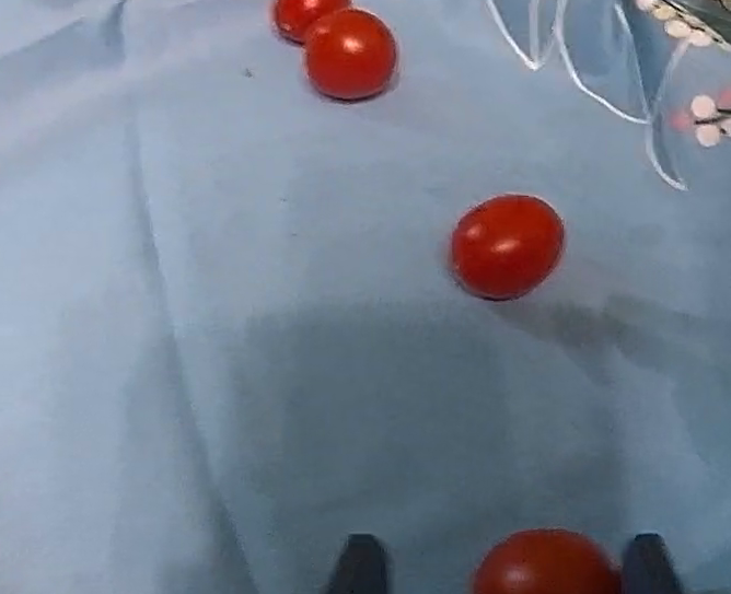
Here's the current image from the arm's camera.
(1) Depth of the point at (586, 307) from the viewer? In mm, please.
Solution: 167 mm
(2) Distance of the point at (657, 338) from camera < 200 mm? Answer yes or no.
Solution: Yes
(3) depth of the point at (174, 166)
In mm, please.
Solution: 213 mm
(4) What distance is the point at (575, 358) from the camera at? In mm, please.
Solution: 159 mm
